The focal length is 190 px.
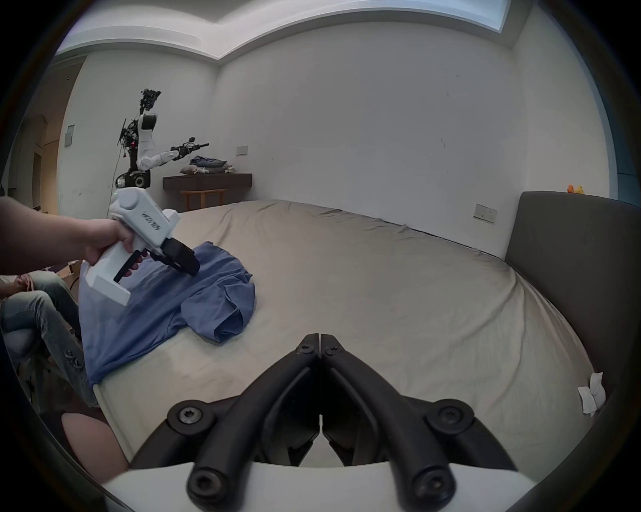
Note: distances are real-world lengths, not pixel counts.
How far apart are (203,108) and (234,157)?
3.409ft

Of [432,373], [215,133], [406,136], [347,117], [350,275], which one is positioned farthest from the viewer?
[215,133]

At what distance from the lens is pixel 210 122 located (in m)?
1.762

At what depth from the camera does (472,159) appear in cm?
87.2

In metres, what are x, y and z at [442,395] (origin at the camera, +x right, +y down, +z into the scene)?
(0.165, 0.189, 0.176)

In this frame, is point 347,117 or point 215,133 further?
point 215,133

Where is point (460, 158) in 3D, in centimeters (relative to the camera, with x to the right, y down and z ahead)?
(92.3, -64.6, 91.3)

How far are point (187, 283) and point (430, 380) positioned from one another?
459 mm

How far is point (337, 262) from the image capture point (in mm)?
548

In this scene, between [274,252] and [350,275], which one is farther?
[274,252]

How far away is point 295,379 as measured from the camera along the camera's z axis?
0.067 m

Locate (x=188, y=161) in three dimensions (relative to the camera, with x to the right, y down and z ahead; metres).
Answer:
(-1.542, -1.119, 1.688)

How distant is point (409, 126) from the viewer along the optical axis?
996 mm

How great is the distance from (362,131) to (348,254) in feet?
3.476

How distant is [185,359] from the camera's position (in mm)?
193

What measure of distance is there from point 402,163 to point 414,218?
387mm

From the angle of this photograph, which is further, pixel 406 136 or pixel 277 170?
pixel 277 170

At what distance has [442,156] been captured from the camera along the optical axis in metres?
0.969

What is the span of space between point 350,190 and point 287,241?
0.858 meters

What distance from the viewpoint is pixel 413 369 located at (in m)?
0.225

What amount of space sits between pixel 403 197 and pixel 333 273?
38.91 inches

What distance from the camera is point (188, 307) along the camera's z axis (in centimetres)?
26.3

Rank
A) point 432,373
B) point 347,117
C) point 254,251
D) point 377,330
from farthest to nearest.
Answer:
point 347,117 → point 254,251 → point 377,330 → point 432,373
